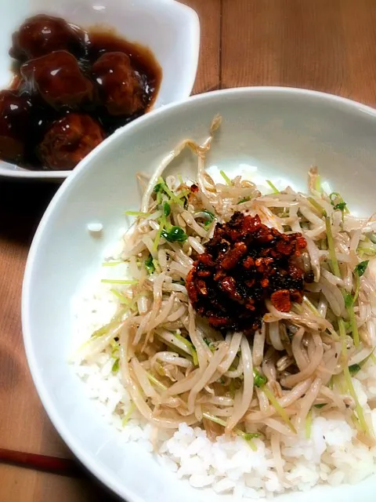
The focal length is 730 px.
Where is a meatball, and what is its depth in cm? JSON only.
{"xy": [45, 38], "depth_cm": 34.3}
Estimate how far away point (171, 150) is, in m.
0.310
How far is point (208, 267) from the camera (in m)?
0.260
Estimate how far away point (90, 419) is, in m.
0.264
